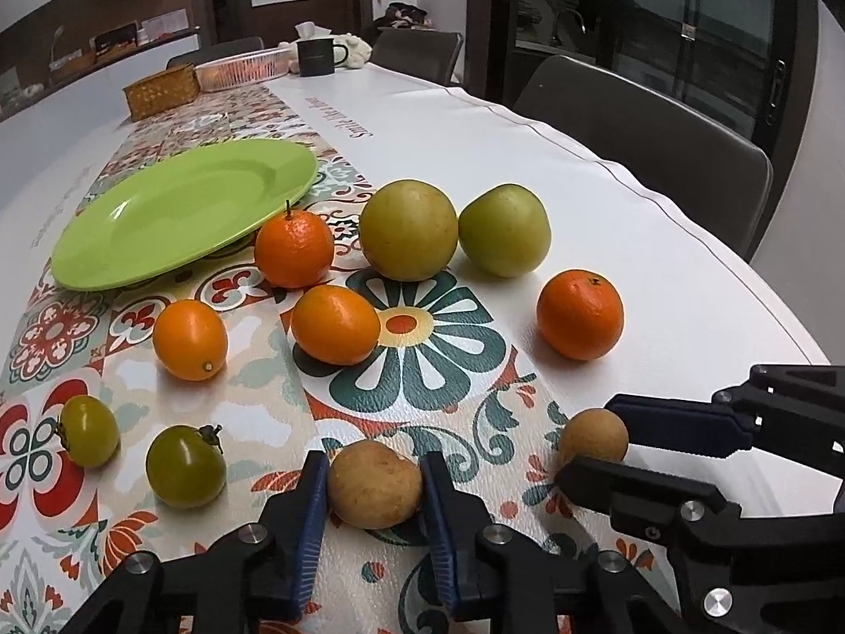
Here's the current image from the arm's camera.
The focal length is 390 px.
Prompt: How far away from the viewer does the black mug at x=314, y=51 sit? (in centimeters)
Response: 65.1

Prompt: How wide should I open the fingers to get around the brown round fruit at x=373, y=486? (in centimeters)
Response: 2.7

Prompt: What's the range from the camera to the brown round fruit at x=373, y=486? (in centimeters)
Response: 10.3

Prompt: Which is at a greater distance from the camera, the green plate at x=192, y=204 or the pink basket at x=247, y=68?
Response: pink basket

